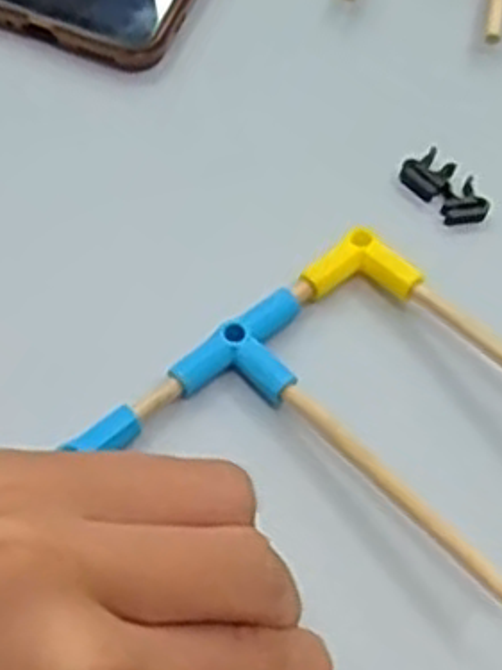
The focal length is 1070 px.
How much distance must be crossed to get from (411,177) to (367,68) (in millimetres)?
46

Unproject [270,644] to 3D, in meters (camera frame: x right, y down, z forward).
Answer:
(0.004, 0.062, 0.216)

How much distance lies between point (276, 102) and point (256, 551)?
169mm

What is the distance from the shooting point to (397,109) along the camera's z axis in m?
0.34

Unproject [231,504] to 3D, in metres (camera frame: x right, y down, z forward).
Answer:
(-0.004, 0.034, 0.217)

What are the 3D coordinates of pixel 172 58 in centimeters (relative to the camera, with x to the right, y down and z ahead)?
(-2.5, -8.8, 33.8)

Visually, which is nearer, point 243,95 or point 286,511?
point 286,511

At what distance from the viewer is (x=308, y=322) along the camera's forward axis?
29.8 cm

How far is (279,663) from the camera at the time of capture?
0.21m

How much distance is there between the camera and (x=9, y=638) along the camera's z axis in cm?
18.1

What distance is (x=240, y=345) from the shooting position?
283 mm

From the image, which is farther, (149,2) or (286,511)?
(149,2)

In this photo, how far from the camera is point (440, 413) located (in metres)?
0.29

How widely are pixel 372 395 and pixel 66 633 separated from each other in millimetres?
133

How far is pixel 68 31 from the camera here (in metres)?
0.33

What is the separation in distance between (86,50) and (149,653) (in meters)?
0.21

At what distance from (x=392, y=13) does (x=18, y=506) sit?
0.23m

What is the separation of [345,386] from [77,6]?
149 millimetres

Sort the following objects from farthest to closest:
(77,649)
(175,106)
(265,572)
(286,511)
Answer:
(175,106) > (286,511) > (265,572) > (77,649)

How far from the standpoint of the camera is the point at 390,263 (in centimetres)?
30.1

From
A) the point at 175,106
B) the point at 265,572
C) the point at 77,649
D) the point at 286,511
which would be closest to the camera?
the point at 77,649

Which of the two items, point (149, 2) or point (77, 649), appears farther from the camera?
point (149, 2)

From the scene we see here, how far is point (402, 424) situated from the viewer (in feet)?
0.95
